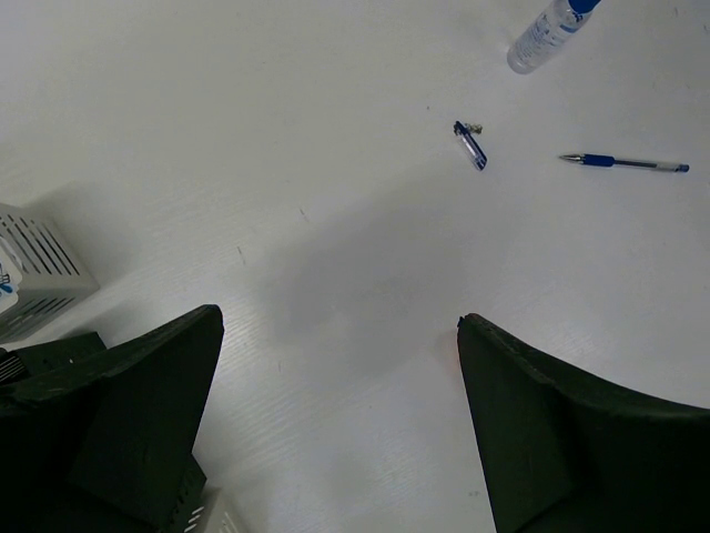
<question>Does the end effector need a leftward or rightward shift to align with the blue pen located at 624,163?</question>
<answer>Right, judging by the image.</answer>
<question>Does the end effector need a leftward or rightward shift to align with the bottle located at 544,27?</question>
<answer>Right, judging by the image.</answer>
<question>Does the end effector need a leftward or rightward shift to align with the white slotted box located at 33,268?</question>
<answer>Left, judging by the image.</answer>
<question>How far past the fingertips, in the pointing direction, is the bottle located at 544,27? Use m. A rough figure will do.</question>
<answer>I'd say 0.30 metres.</answer>
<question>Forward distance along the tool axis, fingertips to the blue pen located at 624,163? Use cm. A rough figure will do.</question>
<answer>27 centimetres ahead.</answer>
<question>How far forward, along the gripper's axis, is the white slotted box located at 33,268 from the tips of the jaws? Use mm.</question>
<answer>99 millimetres.</answer>
